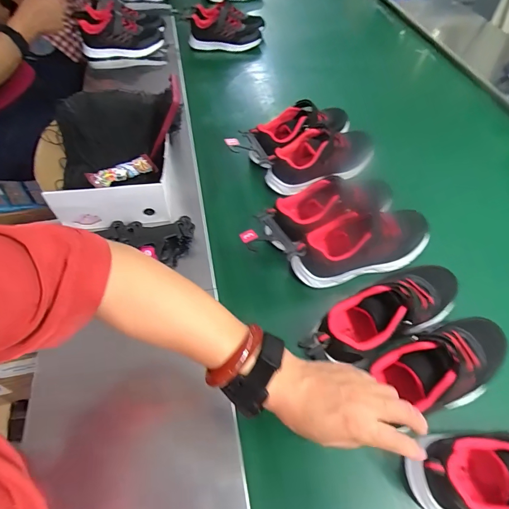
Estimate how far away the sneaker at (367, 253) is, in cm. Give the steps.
Edges: (289, 264), (429, 228)
Real span across the line of sight ~ 23.3 cm
Apparent span = sqrt((429 - 289)**2 + (264 - 228)**2) = 145 px
Focal length ~ 340 px
Distance from the camera = focal length * real span / apparent span = 340 * 23.3 / 145 = 54.6 cm
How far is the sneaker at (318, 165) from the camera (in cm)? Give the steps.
Edges: (264, 176), (373, 145)
Real span across the line of sight ~ 22.3 cm
Apparent span = sqrt((373 - 264)**2 + (176 - 145)**2) = 113 px
Distance from the camera = focal length * real span / apparent span = 340 * 22.3 / 113 = 67.1 cm
